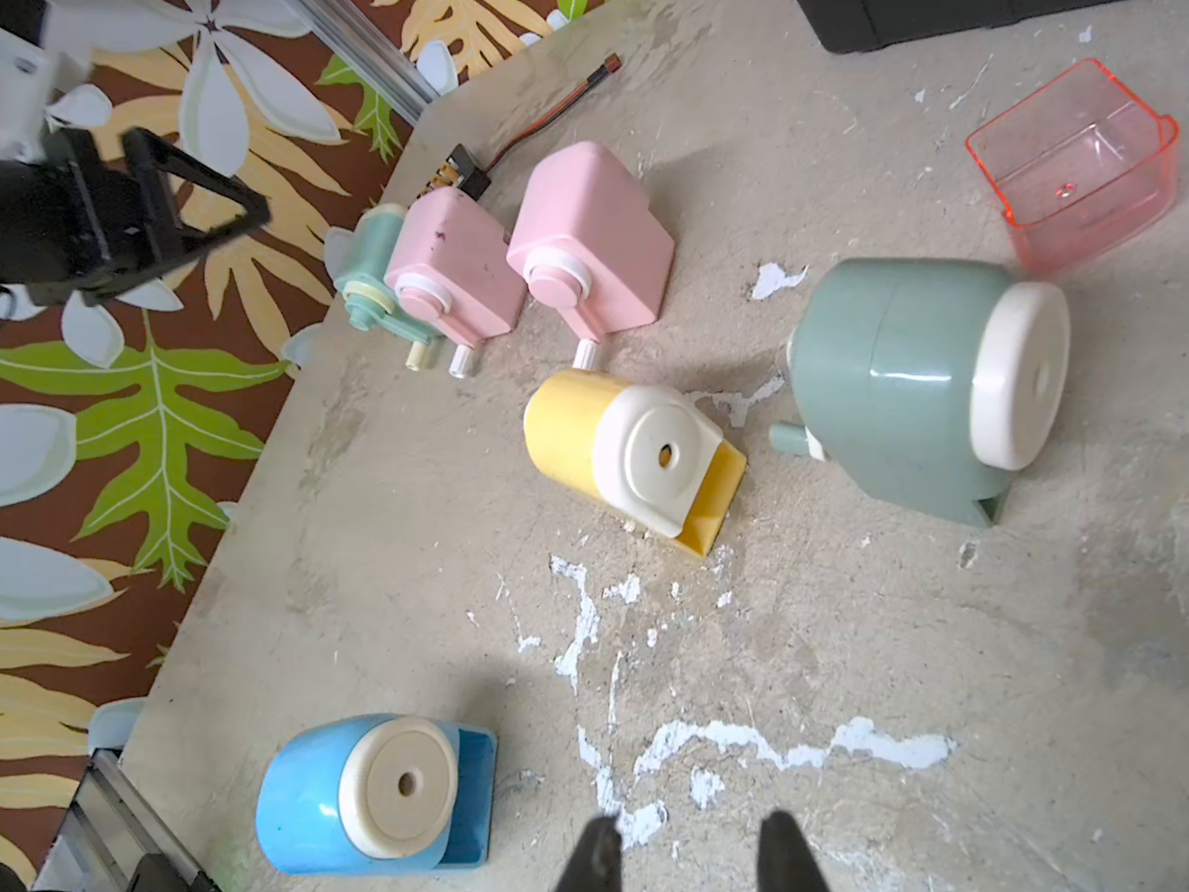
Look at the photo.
Longest visible extent of the yellow sharpener located at (623,442)?
1) 2.2 centimetres
2) 9.7 centimetres
3) 4.6 centimetres
=> 2)
camera to the pink pencil sharpener located at (590,252) distance pls
1) 102.0 centimetres
2) 58.7 centimetres
3) 33.8 centimetres
4) 19.4 centimetres
=> 3)
Find the distance between the yellow sharpener located at (623,442) and the camera.
1) 23.7 centimetres
2) 12.7 centimetres
=> 1)
Test: the pink pencil sharpener located at (590,252) width greater than 5 centimetres?
1) Yes
2) No
=> 1)
width of the yellow sharpener located at (623,442)?
1) 2.5 centimetres
2) 4.6 centimetres
=> 2)
